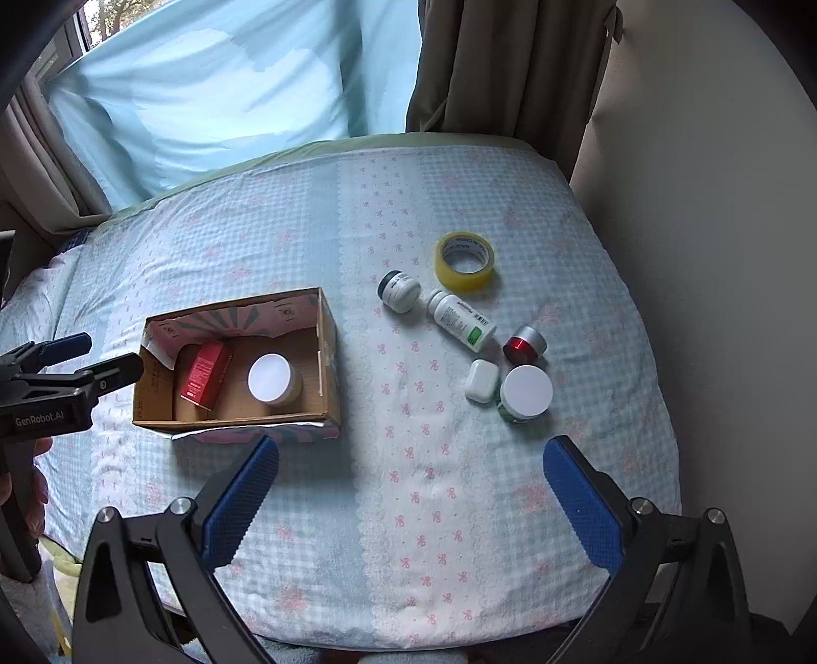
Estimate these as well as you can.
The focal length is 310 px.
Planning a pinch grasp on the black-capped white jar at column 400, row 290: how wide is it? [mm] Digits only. 54
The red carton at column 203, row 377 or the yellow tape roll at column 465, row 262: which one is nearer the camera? red carton
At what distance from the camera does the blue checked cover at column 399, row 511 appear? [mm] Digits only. 367
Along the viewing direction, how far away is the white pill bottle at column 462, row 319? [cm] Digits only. 42.7
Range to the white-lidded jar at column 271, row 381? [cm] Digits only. 39.5
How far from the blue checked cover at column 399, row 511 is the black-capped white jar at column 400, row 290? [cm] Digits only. 30.2
